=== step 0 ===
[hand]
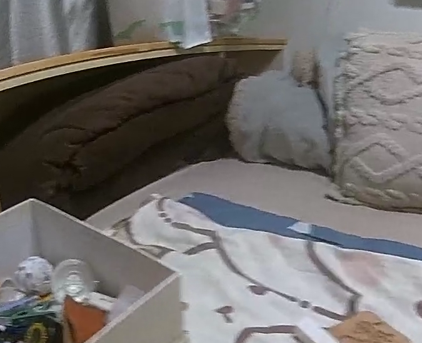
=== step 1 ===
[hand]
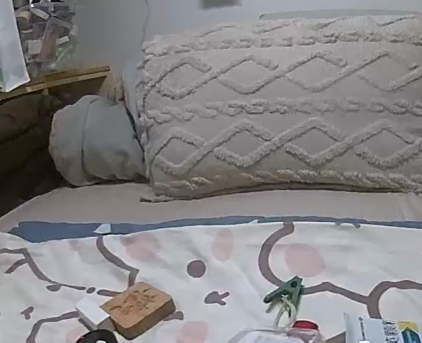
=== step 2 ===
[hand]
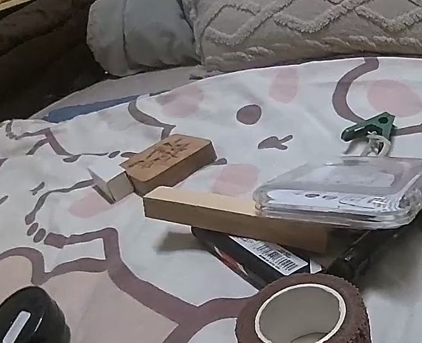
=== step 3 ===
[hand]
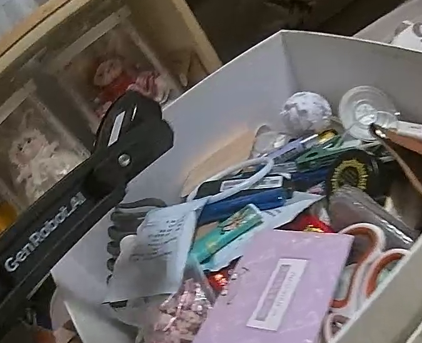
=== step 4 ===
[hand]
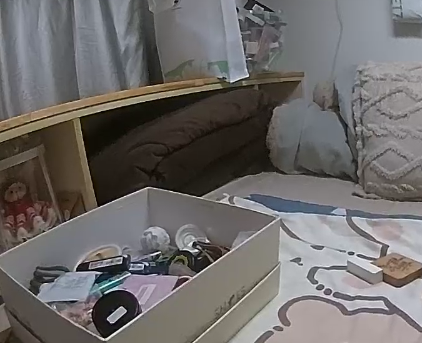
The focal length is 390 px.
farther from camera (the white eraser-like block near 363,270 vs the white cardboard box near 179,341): The white eraser-like block.
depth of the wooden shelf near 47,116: 28.4 inches.
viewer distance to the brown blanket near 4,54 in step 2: 27.6 inches.
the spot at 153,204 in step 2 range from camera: 7.8 inches.
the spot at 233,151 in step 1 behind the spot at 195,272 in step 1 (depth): 12.5 inches.
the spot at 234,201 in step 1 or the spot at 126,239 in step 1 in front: The spot at 126,239 in step 1.
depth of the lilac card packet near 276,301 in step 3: 7.4 inches.
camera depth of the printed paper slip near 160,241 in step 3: 10.8 inches.
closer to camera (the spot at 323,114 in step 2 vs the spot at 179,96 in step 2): The spot at 323,114 in step 2.
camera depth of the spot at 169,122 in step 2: 15.7 inches.
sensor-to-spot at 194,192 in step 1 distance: 31.2 inches.
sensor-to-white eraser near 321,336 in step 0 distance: 13.6 inches.
